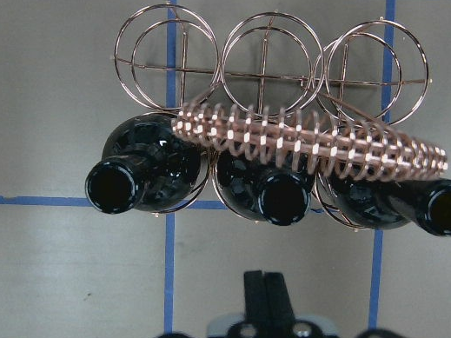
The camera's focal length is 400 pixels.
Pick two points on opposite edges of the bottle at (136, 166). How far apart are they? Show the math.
Physical size ≈ 6.9 cm
Endpoints: (109, 136), (172, 206)
Apparent size = √((172 − 109)² + (206 − 136)²) = 94 px
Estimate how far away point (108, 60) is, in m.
0.441
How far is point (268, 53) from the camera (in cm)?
43.9
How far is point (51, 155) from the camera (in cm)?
45.1
